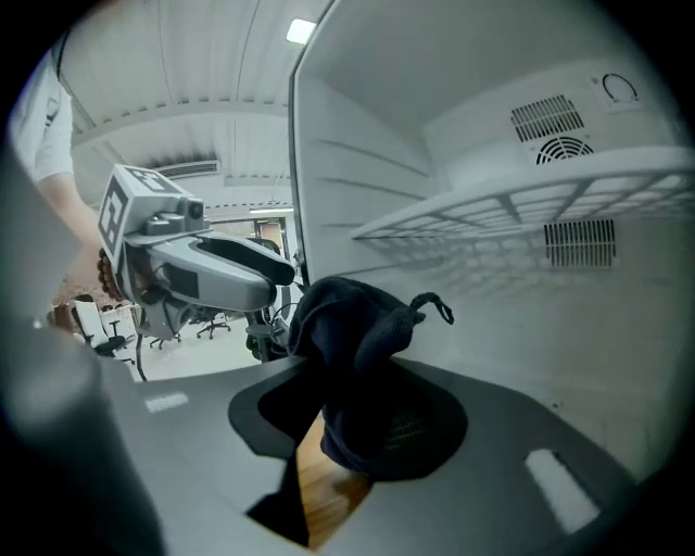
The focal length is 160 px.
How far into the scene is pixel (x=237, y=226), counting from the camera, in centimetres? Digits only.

378.5

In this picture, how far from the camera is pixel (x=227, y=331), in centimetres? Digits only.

261.9

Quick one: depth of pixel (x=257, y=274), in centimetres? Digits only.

10.4

